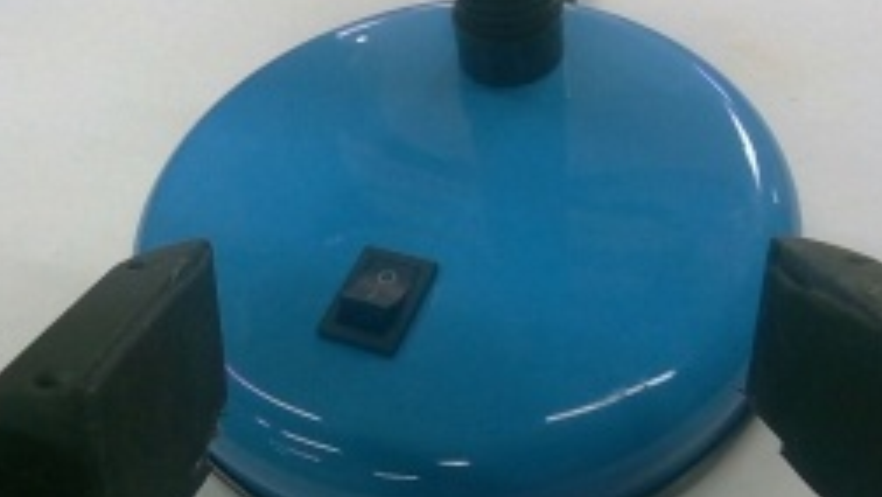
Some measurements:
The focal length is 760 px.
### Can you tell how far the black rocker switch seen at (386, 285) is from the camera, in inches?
Depth: 5.5 inches.

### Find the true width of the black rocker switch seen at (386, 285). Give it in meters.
It measures about 0.014 meters.

